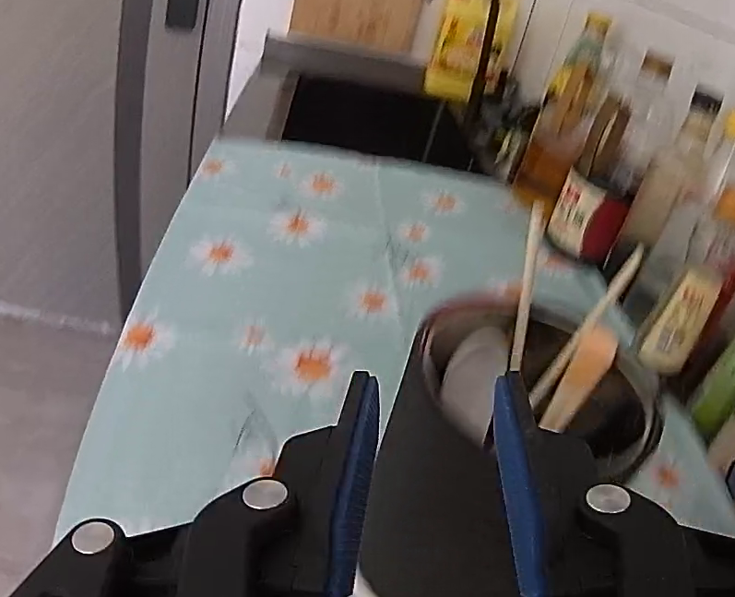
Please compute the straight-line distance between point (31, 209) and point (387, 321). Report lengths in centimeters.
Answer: Around 126.2 cm
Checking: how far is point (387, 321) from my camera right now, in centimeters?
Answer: Around 49.1 cm
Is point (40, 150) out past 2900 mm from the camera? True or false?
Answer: False
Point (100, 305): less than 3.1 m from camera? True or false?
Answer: True
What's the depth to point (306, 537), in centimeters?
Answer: Around 7.8 cm
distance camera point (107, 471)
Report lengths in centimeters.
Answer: Around 31.4 cm
